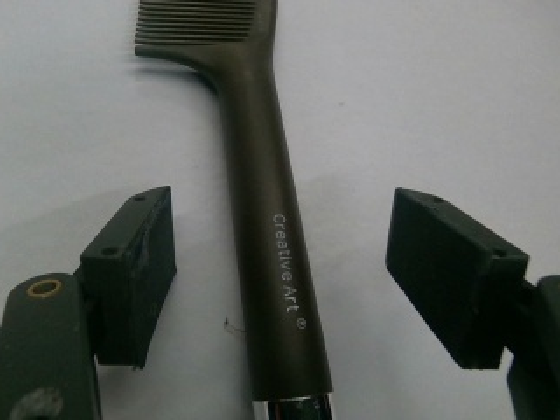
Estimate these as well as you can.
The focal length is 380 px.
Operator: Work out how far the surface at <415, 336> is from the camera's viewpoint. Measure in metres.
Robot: 0.124 m.
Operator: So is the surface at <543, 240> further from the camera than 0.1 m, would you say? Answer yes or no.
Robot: Yes.
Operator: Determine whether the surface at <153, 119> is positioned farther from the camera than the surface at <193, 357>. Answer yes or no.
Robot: Yes.
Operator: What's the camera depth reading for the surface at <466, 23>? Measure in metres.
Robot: 0.193 m.
